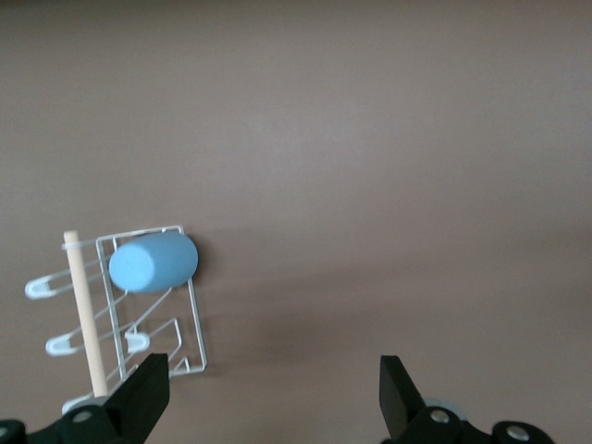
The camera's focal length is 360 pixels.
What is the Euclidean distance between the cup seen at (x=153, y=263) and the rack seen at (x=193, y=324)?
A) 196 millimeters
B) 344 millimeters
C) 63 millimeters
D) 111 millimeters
A) 196 millimeters
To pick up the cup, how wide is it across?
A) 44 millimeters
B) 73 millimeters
B) 73 millimeters
